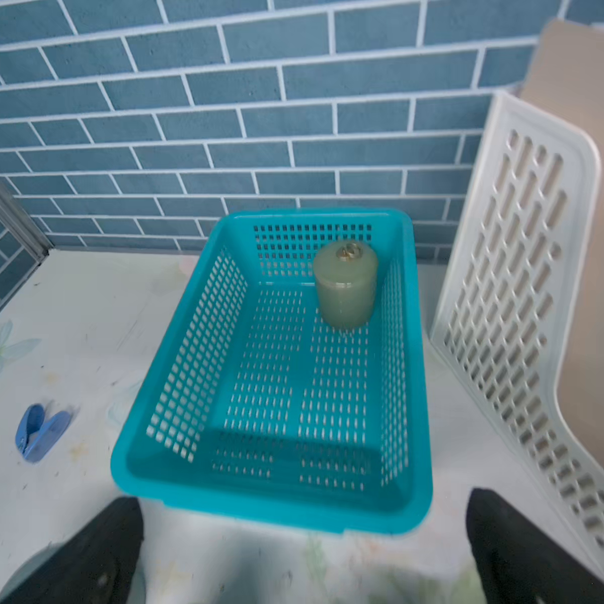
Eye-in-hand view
- Tell me the sideways offset of the teal basket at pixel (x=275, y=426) relative to the end effector.
- Roughly 0.023 m to the left.
- Along the gripper's forward direction, how far do the fingertips have left to the teal basket?
- 0.244 m.
